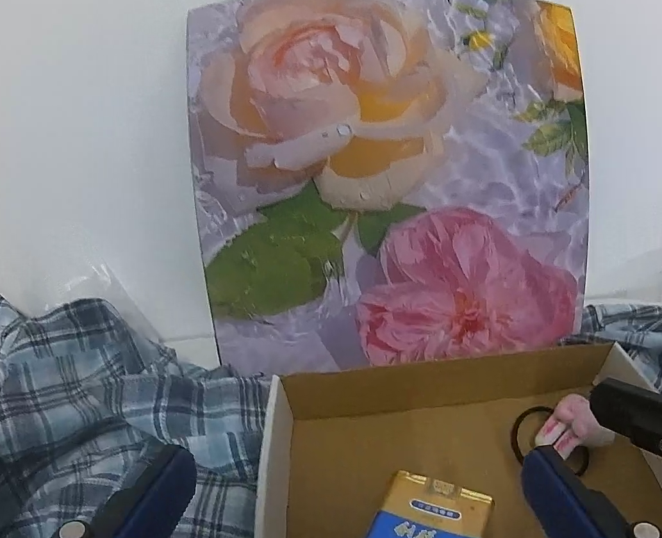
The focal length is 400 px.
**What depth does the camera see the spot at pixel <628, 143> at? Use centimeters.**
Estimated at 30cm.

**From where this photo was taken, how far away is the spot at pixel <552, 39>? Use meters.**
Maybe 0.24m.

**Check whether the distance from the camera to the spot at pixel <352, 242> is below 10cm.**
nope

